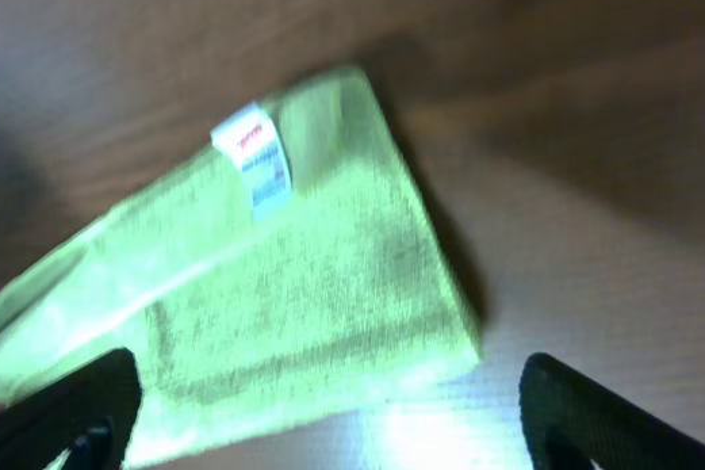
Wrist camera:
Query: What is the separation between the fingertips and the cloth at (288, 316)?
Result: About 10.2 centimetres
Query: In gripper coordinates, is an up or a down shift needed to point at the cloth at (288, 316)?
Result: Down
